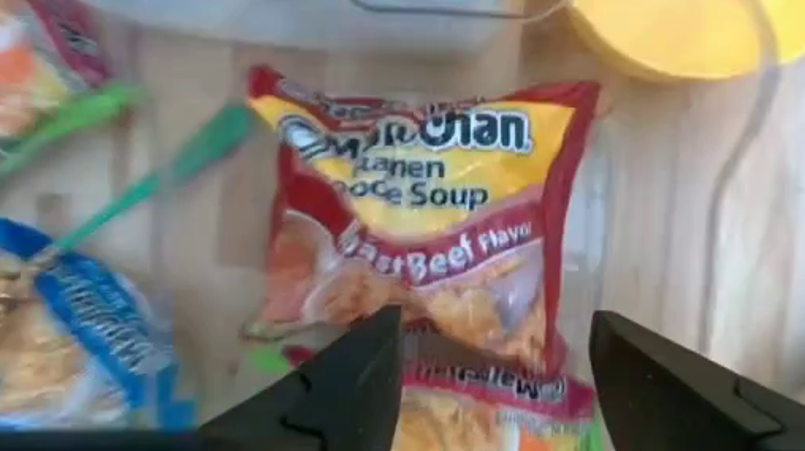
Along the approach axis, how far is the red-and-yellow ramen packet at <422, 225> ahead of the jaws? Give it in cm. 6.9
what's the side-to-side gap from the fingers to the red-and-yellow ramen packet at <422, 225>
Give it in cm. Positive means left. 2.1
